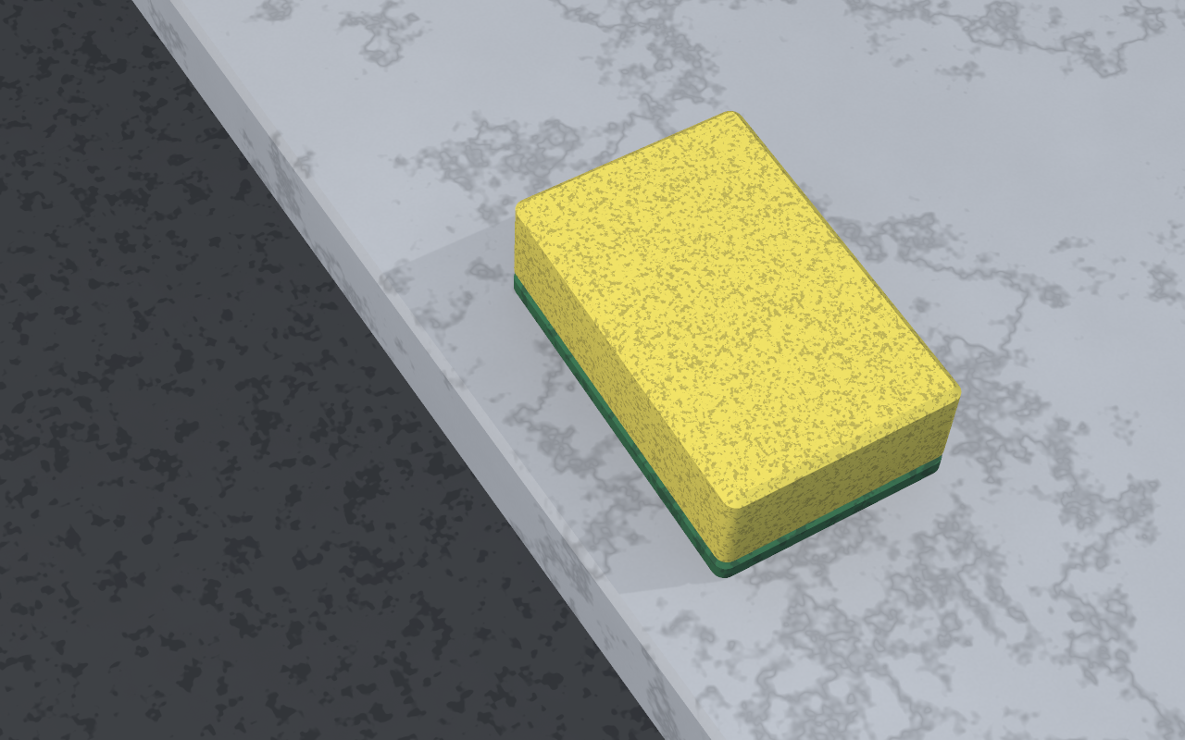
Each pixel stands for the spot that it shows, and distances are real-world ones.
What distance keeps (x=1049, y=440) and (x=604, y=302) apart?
110 mm

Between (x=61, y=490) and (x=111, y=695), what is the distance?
14.7 cm

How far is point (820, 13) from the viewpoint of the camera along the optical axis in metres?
0.618

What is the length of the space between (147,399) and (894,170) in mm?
982

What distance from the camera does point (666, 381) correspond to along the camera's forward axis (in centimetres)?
51.0

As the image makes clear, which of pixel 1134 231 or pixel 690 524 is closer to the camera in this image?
pixel 690 524

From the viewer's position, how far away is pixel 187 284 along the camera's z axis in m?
1.553

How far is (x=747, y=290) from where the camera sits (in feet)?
1.722

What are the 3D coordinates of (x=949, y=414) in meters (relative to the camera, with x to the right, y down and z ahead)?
(0.078, 0.010, 0.517)

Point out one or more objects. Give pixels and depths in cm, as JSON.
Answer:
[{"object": "sponge", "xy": [731, 340], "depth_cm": 51.7}]

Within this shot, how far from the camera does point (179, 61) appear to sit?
634 millimetres

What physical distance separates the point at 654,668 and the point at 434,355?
3.70 inches

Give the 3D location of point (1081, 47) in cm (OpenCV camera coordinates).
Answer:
(12.8, -8.4, 61.5)

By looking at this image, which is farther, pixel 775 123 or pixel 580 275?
pixel 775 123

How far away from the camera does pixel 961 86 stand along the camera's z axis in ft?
1.987

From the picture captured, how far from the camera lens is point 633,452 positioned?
1.751 feet

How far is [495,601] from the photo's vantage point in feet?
4.685

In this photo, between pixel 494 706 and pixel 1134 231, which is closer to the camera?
pixel 1134 231
